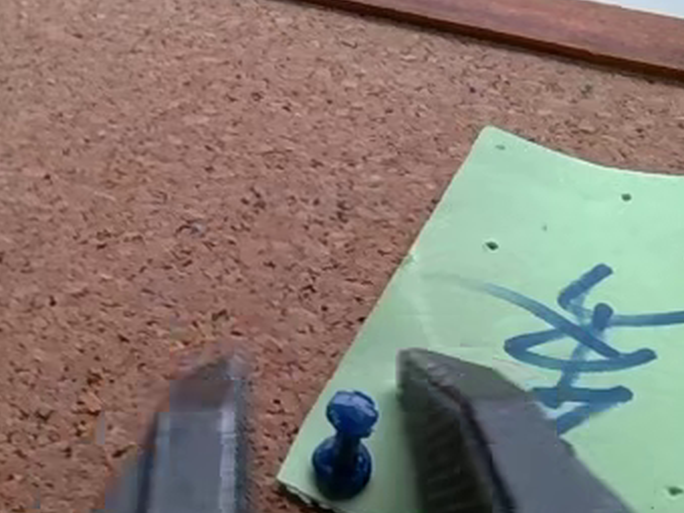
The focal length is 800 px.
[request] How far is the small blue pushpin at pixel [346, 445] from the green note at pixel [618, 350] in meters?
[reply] 0.044
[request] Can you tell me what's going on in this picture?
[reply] A gripper's two dark fingers are positioned around a blue pushpin at the corner of a green paper note with blue marker writing, on a cork board with a wooden frame.
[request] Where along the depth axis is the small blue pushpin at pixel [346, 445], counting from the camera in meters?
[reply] 0.093
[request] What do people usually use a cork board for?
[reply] It is used for pinning up notes, papers and notices.
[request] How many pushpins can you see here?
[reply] There is one pushpin.
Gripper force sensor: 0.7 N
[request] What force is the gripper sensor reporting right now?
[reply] 0.7 N
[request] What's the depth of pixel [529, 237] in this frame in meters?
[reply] 0.130
